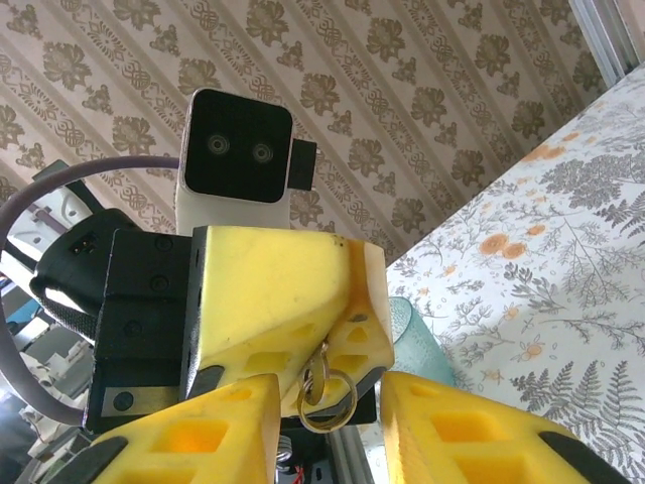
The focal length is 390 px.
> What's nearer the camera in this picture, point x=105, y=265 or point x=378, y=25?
point x=105, y=265
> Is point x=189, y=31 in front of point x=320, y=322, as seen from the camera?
no
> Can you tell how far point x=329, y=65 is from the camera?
65.1cm
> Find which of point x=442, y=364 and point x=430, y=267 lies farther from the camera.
point x=430, y=267
